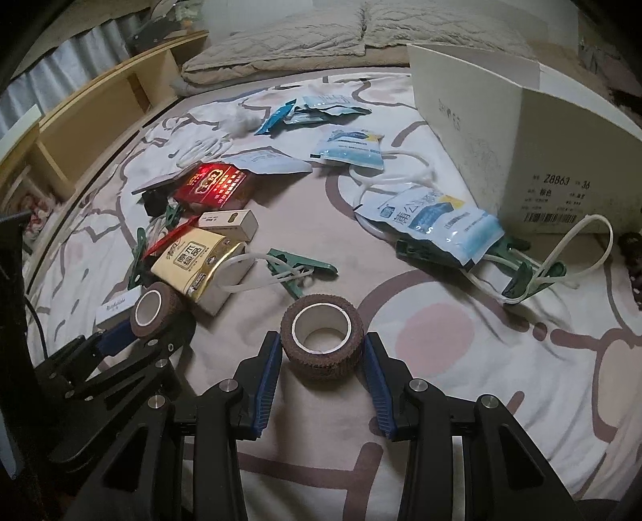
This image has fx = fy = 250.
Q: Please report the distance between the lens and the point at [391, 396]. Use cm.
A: The point at [391, 396] sits about 7.3 cm away.
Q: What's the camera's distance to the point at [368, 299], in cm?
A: Somewhere near 14.7 cm.
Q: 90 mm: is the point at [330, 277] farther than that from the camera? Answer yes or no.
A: yes
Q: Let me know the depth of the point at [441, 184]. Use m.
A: Somewhere near 0.193 m.
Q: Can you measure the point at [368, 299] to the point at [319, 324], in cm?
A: Around 3.6 cm, point to point.
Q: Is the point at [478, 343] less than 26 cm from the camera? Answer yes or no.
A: yes
